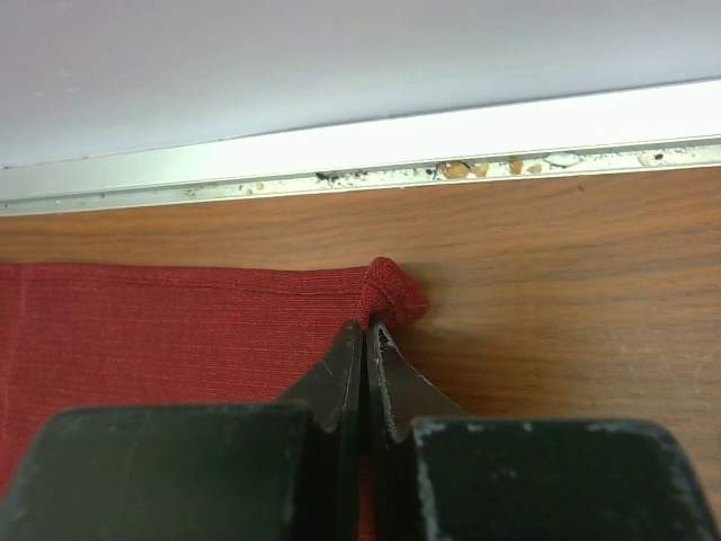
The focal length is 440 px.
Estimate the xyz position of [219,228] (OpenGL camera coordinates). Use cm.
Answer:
(-6.6, 2.2, -19.4)

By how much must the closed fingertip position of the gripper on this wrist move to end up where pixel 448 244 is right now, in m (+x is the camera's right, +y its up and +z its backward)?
(0.030, 0.030, -0.010)

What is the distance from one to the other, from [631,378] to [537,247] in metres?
0.049

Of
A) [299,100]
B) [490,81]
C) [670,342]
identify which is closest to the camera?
[670,342]

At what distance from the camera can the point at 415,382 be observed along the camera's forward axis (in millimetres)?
92

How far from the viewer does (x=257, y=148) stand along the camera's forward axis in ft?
0.643

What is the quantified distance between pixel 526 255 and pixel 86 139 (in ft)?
0.713

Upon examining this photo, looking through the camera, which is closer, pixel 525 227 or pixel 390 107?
pixel 525 227

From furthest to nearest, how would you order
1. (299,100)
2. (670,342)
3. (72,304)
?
(72,304), (299,100), (670,342)

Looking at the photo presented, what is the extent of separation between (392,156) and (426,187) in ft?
0.068

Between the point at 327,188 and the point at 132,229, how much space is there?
4.01 inches

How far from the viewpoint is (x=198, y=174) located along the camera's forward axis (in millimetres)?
205

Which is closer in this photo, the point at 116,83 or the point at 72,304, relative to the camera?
the point at 116,83

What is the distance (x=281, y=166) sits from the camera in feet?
0.623

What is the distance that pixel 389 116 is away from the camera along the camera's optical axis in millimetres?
181

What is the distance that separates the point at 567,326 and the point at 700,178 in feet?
0.198

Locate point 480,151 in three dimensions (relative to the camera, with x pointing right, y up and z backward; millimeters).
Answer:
(41, 46, -162)

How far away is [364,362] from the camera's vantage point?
108 mm

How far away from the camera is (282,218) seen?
18.4 cm

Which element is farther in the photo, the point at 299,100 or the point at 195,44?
the point at 299,100

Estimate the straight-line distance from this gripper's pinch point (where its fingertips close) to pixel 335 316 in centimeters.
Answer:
2.3

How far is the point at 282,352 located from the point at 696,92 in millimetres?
169

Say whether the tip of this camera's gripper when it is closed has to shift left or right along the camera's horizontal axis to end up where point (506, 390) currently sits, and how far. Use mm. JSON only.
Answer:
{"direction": "right", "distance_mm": 47}

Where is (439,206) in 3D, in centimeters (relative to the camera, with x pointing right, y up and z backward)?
(2.6, 2.6, -16.2)

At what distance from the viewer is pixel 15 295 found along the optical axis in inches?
9.15

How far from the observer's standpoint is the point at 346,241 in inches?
6.81

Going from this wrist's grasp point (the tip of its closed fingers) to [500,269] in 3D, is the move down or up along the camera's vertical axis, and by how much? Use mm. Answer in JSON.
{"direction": "up", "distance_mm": 21}
